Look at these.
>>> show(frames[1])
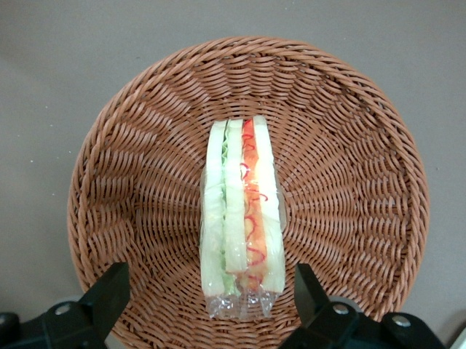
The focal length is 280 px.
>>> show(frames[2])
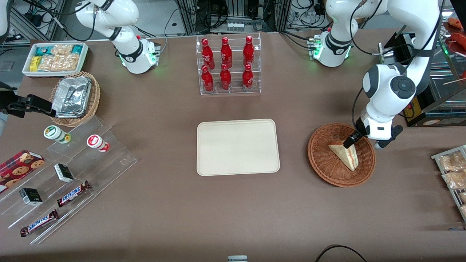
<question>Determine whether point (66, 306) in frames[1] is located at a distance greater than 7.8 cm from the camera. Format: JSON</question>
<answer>{"estimate": true}</answer>
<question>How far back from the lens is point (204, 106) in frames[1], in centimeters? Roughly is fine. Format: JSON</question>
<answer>{"estimate_cm": 26}</answer>
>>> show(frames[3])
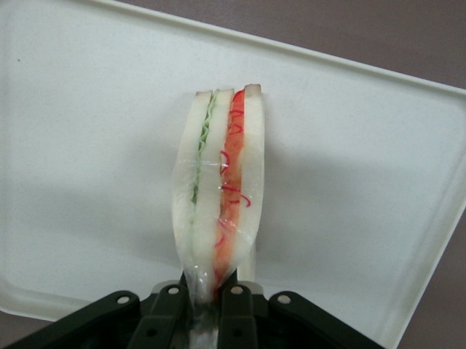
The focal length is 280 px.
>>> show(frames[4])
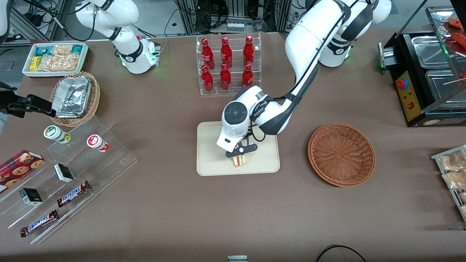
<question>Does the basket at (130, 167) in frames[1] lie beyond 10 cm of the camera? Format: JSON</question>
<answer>{"estimate": true}</answer>
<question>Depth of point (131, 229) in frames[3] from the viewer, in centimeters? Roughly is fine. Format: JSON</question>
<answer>{"estimate_cm": 24}</answer>
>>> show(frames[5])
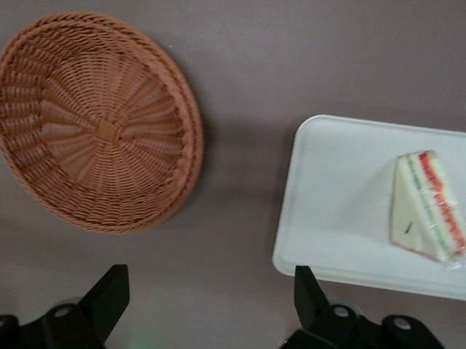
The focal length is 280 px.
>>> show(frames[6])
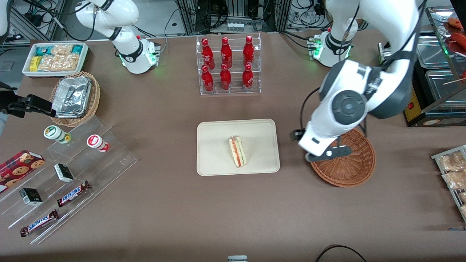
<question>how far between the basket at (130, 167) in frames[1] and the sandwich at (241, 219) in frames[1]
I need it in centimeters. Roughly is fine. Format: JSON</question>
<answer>{"estimate_cm": 13}</answer>
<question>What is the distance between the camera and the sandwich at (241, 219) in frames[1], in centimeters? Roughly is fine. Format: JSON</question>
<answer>{"estimate_cm": 18}</answer>
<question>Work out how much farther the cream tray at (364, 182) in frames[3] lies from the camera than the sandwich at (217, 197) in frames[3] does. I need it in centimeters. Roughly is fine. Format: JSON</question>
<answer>{"estimate_cm": 9}</answer>
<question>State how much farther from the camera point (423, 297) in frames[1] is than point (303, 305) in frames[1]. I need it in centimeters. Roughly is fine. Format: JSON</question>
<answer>{"estimate_cm": 17}</answer>
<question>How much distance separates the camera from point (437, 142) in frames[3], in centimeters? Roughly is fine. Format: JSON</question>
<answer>{"estimate_cm": 21}</answer>
